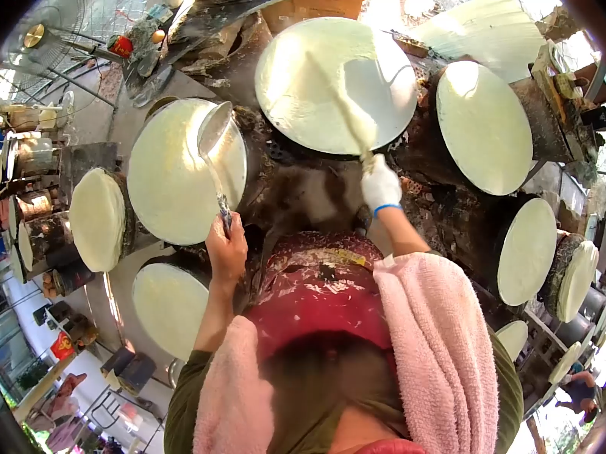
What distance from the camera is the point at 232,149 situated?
0.508 meters

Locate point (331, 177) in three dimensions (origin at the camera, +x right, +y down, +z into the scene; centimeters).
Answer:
(15.7, -28.1, 128.4)

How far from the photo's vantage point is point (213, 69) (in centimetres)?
58.6

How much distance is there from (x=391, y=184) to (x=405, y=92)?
9.84 inches

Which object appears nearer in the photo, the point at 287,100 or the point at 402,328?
the point at 402,328

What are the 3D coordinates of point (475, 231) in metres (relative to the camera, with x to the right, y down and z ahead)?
(0.642, 0.006, 0.694)

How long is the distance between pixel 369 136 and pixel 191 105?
0.439 meters

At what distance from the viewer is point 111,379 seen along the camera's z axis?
1.362 meters

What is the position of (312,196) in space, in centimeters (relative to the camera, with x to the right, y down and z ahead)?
(5.3, -17.2, 131.6)

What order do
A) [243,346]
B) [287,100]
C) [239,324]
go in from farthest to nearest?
[287,100] → [239,324] → [243,346]

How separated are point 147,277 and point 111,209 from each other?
0.255m

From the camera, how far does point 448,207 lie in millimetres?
907

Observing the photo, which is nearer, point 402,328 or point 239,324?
point 402,328

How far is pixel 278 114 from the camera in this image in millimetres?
492

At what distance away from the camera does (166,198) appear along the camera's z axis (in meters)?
0.543

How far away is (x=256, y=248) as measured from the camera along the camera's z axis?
1060mm

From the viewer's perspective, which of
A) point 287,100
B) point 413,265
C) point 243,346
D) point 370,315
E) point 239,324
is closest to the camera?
point 243,346

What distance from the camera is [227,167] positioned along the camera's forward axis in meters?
0.514

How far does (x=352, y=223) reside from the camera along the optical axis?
4.424 feet

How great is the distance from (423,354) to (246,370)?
0.518 feet

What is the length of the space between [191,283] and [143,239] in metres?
0.397

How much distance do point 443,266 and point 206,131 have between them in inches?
16.39
